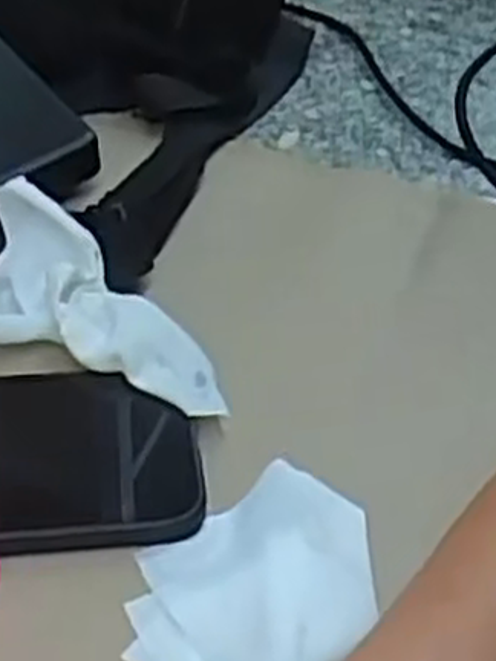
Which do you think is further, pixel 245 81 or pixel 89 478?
pixel 245 81

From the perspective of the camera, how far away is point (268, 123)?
24.42 inches

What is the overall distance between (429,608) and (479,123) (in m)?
0.38

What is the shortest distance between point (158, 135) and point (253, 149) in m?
0.05

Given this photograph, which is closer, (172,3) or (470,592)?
(470,592)

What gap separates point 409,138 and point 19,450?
28.1 centimetres

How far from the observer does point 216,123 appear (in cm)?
59.7

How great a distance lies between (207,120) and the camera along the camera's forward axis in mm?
595

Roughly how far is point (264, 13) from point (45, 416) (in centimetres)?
31.0

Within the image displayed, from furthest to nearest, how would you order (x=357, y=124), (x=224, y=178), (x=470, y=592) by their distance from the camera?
(x=357, y=124) > (x=224, y=178) > (x=470, y=592)

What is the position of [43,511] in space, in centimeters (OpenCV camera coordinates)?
(-8.1, 7.1, 45.9)

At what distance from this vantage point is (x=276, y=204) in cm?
55.8

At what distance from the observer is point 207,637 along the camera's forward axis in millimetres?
365

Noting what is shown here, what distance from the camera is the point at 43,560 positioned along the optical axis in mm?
392

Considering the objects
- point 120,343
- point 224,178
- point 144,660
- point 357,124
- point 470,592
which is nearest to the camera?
point 470,592

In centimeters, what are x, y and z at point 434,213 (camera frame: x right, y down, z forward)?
(9.0, -5.7, 55.4)

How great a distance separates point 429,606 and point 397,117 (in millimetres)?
367

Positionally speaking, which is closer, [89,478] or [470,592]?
[470,592]

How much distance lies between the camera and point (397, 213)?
55.6 centimetres

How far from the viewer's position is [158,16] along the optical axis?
0.62m

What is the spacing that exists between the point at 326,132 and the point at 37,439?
0.26 m

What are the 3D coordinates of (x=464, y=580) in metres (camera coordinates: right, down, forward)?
(0.062, 0.071, 0.331)

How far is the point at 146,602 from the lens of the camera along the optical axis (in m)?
0.38
